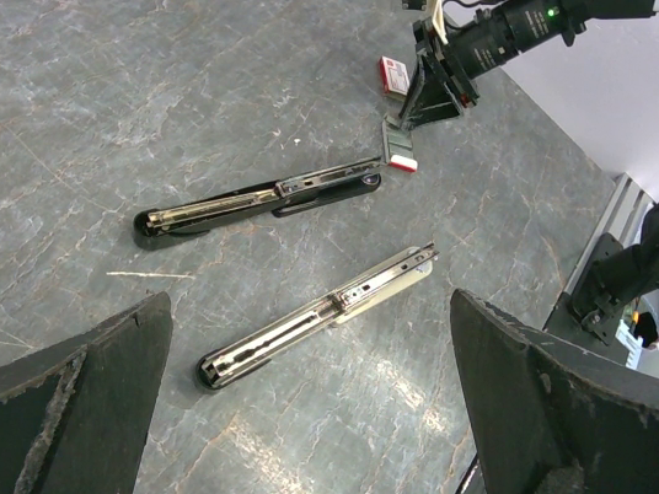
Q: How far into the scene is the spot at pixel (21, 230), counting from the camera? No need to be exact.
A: ~0.36 m
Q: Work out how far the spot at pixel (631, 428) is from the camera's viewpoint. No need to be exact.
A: ~0.07 m
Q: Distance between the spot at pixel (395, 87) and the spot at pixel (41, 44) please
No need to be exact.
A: ~0.42 m
